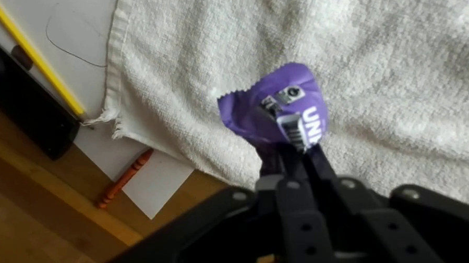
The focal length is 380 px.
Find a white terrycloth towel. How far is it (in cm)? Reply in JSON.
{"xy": [416, 14], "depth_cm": 22.5}
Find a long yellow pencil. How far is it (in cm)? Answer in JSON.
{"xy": [38, 61], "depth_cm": 33.4}
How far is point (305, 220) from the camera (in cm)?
10.0
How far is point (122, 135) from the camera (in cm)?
32.7
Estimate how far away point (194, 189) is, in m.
0.322
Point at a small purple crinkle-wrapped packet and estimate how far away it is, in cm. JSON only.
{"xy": [275, 113], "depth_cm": 15.0}
